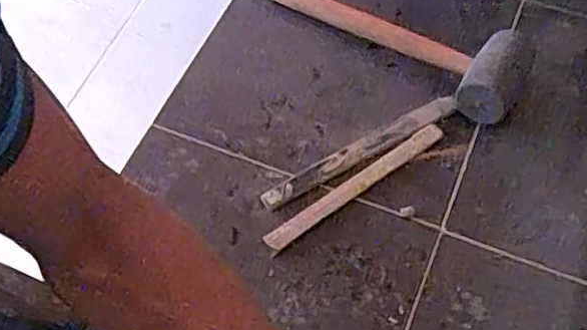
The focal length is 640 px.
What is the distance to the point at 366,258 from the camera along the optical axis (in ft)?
1.846

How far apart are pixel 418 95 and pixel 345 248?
0.181m

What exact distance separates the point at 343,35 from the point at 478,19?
0.202 metres

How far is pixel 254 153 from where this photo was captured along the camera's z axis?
2.057 ft

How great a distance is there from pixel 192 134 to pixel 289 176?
0.363 ft

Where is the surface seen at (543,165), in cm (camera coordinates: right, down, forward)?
(23.8, 0.0, 61.2)

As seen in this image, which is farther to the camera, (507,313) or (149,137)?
(149,137)

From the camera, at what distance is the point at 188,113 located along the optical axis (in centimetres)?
66.2

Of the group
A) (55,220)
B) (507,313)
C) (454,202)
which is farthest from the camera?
(454,202)

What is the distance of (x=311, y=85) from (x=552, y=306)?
30.6cm

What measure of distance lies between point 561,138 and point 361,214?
21.2cm

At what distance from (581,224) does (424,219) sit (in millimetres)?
143

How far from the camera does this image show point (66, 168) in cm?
31.5

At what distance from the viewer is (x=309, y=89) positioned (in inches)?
25.93

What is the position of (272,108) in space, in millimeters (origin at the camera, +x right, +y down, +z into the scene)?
(-21, -57, 654)

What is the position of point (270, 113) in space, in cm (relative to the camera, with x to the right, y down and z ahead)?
(-2.3, -5.2, 65.2)

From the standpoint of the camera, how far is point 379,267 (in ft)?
1.833

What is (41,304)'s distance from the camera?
43.4cm

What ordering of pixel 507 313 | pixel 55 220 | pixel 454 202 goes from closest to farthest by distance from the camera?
pixel 55 220
pixel 507 313
pixel 454 202

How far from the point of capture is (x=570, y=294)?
1.786 feet

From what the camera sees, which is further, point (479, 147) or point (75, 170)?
point (479, 147)

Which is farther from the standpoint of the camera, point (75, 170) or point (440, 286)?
point (440, 286)

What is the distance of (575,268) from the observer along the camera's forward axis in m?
0.558
